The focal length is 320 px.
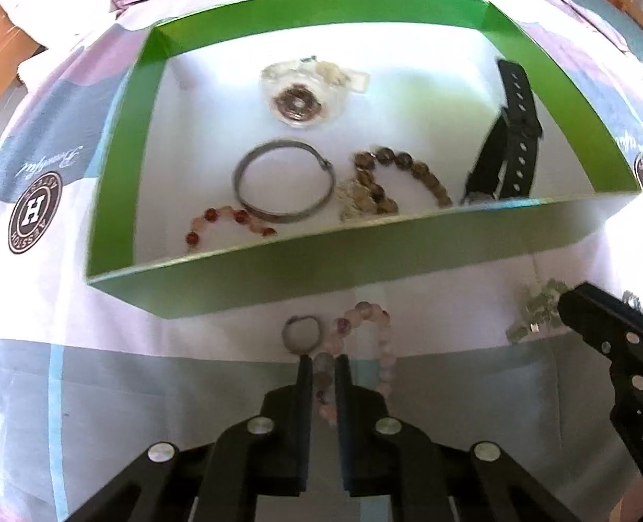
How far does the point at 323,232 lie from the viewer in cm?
10.2

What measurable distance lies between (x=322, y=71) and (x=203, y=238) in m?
0.144

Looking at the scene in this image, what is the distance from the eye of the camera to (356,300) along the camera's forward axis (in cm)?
16.9

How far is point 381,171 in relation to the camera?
197 millimetres

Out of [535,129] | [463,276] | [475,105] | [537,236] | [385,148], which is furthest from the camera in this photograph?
[475,105]

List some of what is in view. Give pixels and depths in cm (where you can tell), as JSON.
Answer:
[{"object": "green box", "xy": [196, 285], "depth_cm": 12.4}, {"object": "small ring", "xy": [303, 332]}]

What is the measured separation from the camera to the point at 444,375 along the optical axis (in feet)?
0.501

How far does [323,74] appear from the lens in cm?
20.4

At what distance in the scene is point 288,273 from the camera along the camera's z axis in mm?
130

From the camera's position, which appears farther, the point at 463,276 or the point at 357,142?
the point at 357,142

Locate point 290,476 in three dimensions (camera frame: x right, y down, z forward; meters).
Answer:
(-0.007, 0.050, 0.063)

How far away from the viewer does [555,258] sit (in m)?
0.174

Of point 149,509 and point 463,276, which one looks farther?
point 463,276

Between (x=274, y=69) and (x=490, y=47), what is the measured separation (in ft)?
0.625

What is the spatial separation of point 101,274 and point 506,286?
20.9 centimetres

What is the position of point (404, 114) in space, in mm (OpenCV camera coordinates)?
(61, -110, 216)

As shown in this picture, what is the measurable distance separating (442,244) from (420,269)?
0.102ft

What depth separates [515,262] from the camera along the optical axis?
174 millimetres
